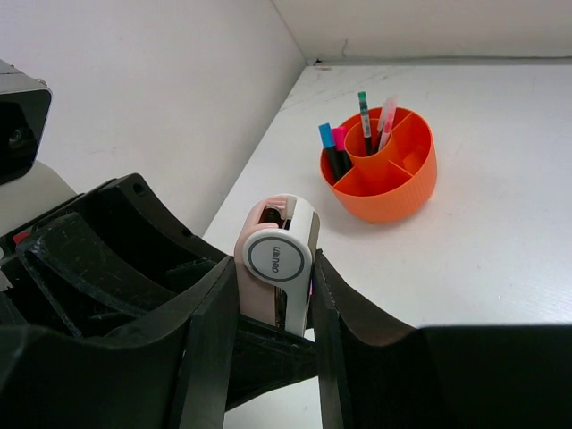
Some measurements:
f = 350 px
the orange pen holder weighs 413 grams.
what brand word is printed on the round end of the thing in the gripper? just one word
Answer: deli
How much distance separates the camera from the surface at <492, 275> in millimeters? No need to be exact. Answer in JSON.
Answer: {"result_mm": 416}
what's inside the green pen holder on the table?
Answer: the pen holder is actually orange, and it has pens and markers in it.
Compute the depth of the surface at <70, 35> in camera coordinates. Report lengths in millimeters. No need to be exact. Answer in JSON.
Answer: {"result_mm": 470}
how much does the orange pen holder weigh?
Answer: the orange pen holder weighs 413 grams.
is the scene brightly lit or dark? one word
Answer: bright
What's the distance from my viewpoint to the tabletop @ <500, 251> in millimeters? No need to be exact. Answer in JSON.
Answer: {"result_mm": 424}
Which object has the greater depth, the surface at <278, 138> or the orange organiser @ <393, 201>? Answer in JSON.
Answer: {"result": "surface at <278, 138>"}
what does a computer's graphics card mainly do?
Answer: it renders the images and video that get shown on the screen.
